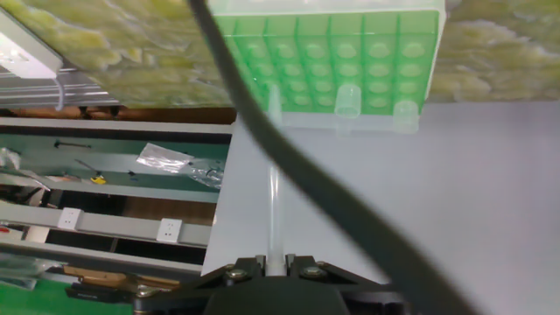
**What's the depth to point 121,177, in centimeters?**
143.2

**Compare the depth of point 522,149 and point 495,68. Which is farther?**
point 522,149

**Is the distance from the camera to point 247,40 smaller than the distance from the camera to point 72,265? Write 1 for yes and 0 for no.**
1

